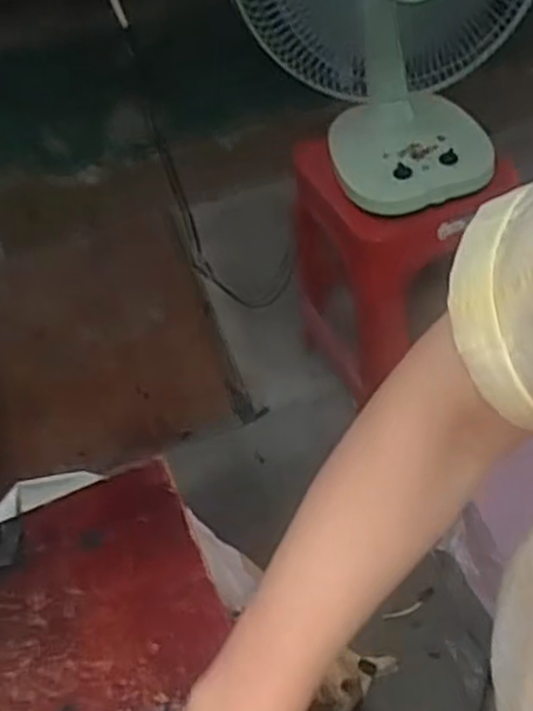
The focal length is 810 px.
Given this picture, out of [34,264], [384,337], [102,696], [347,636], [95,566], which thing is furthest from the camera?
[34,264]

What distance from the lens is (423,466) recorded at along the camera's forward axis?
376 mm

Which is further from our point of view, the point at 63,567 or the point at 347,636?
the point at 63,567

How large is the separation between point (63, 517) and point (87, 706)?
13.1 cm

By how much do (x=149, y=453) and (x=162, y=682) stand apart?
1.18m

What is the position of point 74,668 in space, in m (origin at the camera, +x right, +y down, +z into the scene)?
(-0.112, 0.187, 0.494)

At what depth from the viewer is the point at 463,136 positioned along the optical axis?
1.19 m

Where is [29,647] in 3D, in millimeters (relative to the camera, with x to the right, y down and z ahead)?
(-140, 177, 506)

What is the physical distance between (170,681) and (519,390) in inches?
11.23

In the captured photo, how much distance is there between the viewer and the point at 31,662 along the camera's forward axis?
1.643 feet

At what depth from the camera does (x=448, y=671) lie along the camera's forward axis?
4.080 ft

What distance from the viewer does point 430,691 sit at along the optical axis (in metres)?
1.23

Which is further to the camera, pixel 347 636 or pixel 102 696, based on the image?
pixel 102 696

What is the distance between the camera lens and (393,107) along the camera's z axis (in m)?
1.19

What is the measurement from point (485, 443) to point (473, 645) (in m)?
0.99

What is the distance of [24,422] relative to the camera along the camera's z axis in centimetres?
191.6

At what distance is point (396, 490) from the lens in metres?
0.38

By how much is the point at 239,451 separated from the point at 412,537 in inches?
47.98

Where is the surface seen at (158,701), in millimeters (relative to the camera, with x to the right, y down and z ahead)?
(-61, 200, 472)

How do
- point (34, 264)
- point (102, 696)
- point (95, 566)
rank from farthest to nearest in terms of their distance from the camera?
point (34, 264), point (95, 566), point (102, 696)

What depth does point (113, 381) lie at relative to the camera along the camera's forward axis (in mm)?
1583

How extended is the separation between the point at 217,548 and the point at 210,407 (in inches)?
29.76

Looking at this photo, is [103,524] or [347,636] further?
[103,524]
